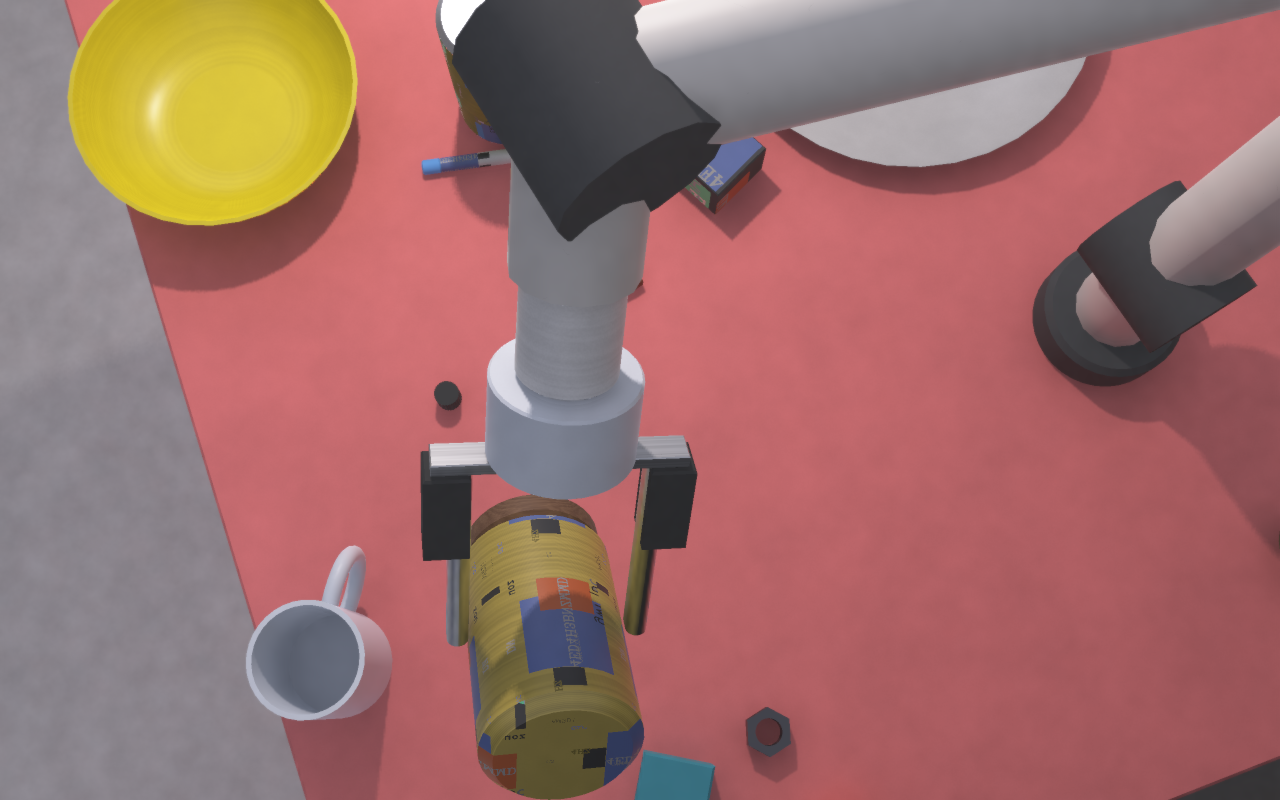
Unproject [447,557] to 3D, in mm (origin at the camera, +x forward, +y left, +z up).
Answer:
(589, 83, -68)

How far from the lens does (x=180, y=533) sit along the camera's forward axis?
1.76 metres

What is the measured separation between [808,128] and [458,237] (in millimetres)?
242

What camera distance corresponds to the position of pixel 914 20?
448 millimetres

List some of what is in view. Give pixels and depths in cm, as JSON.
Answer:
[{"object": "cap", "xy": [447, 395], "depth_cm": 86.8}, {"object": "mug", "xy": [321, 651], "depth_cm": 84.4}]

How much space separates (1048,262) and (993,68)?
468 millimetres

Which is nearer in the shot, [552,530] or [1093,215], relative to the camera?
[552,530]

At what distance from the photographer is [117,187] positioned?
86.7 centimetres

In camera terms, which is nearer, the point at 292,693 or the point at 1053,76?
the point at 292,693

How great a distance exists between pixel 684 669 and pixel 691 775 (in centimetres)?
7.4

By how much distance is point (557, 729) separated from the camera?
584 millimetres

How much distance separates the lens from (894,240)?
0.91 meters

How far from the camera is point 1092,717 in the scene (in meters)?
0.84

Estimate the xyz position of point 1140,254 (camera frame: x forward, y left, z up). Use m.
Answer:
(0.757, -0.277, 0.081)

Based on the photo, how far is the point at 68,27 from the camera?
190.8 centimetres

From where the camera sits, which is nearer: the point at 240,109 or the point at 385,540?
the point at 385,540

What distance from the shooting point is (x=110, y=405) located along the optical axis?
5.878 feet

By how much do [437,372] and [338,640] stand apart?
7.10 inches
